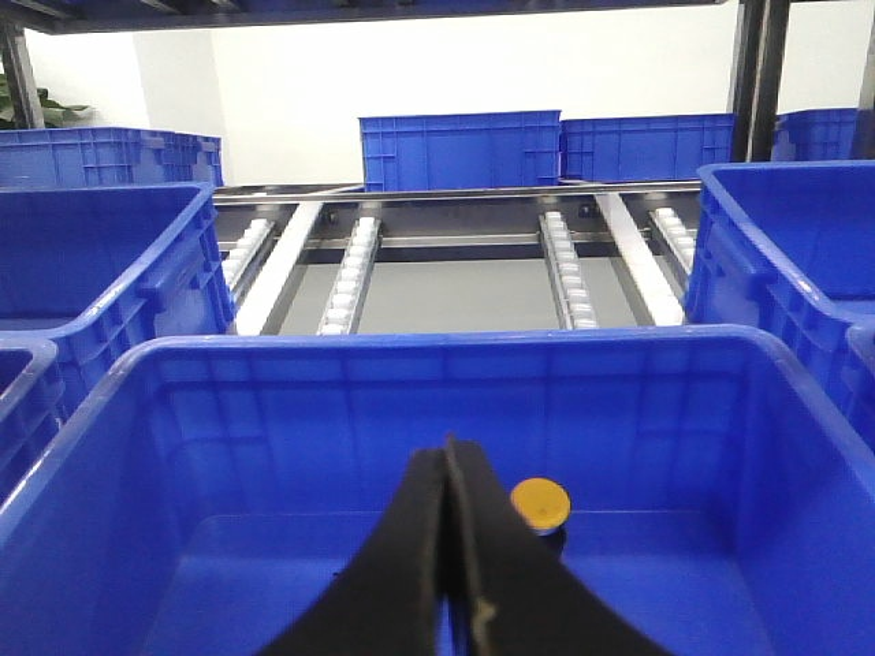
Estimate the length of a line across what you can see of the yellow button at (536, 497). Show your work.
True size ≈ 3.7 cm
Edge pixels: (521, 482), (562, 523)
Apparent size = sqrt((562 - 521)^2 + (523 - 482)^2) = 58 px
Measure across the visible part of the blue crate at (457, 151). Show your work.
True size ≈ 42.2 cm
Edge pixels: (364, 155), (558, 147)
Apparent size = sqrt((558 - 364)^2 + (155 - 147)^2) = 194 px
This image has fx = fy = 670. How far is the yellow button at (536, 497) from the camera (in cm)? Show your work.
Distance from the camera = focal length * true size / apparent size = 670 * 3.7 / 58 = 42.7 cm
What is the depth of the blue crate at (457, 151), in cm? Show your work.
Distance from the camera = focal length * true size / apparent size = 670 * 42.2 / 194 = 145.7 cm
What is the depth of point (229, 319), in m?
0.774
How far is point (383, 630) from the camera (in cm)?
6.5
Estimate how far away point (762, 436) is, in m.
0.433
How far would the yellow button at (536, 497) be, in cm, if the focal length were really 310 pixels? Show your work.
Distance from the camera = focal length * true size / apparent size = 310 * 3.7 / 58 = 19.8 cm
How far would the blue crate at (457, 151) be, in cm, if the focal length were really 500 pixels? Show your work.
Distance from the camera = focal length * true size / apparent size = 500 * 42.2 / 194 = 108.8 cm
